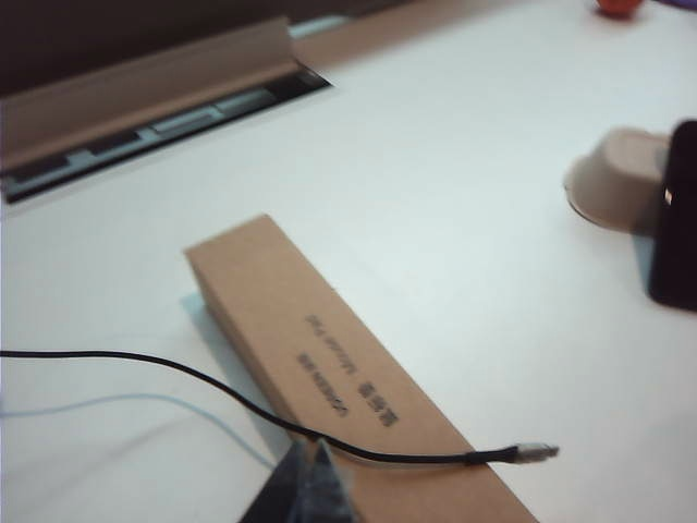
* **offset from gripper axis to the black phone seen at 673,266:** 26.0 centimetres to the right and 11.7 centimetres down
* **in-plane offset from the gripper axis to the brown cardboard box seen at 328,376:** 0.9 centimetres to the left and 11.3 centimetres down
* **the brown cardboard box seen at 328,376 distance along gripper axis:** 14.9 centimetres
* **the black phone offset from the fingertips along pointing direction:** 28.6 centimetres
